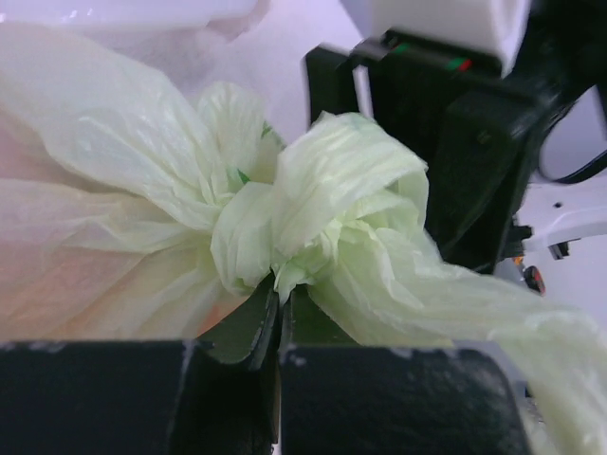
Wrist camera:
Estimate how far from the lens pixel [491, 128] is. 106 millimetres
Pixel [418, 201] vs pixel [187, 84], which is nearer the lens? Pixel [418, 201]
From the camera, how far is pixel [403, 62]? 131 millimetres
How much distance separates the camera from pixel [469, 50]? 122 millimetres
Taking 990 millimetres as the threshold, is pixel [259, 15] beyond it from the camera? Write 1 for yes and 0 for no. 0
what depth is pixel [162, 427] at 29 millimetres
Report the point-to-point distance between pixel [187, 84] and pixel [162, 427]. 326 millimetres
